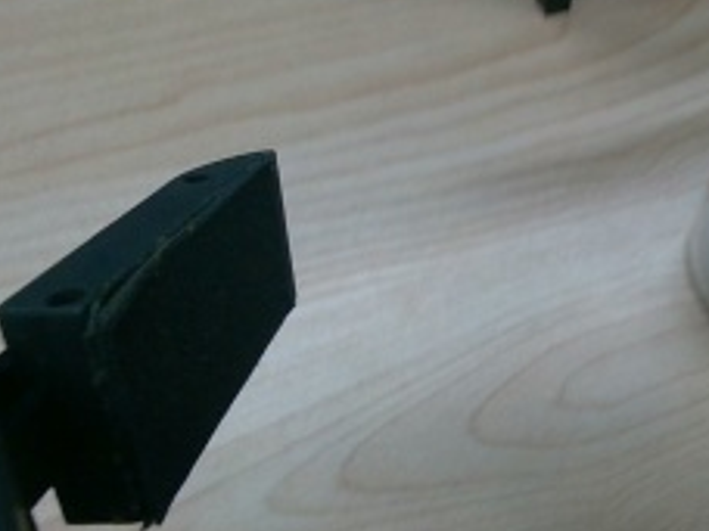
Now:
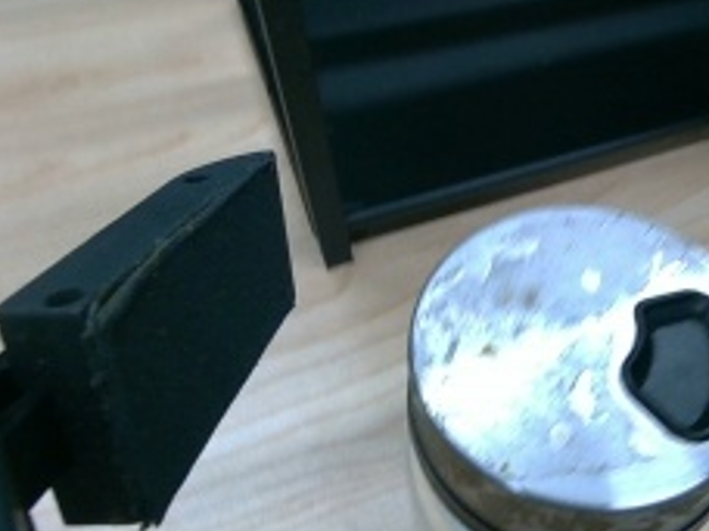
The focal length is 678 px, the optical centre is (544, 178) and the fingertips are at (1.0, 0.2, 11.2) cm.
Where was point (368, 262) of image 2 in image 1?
[586, 12]
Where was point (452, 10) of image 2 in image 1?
out of view
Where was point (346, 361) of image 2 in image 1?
[579, 94]
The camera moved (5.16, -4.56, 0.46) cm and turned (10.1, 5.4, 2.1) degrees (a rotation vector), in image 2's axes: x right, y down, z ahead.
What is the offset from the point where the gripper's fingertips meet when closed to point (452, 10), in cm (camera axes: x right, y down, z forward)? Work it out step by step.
Match in image 1: out of view, so can't triangulate
Depth ~ 34.5 cm
Right of the camera = (x - centre x) * depth / focal length = (452 - 544) * 34.5 / 678 = -4.7 cm
Down from the camera = (y - centre y) * depth / focal length = (10 - 178) * 34.5 / 678 = -8.5 cm
Offset = (right, down, depth) - fingertips = (-4.7, -8.5, 34.5) - (1.0, 0.2, 11.2) = (-5.7, -8.7, 23.3) cm
Would the fingertips close on that exact spot? no
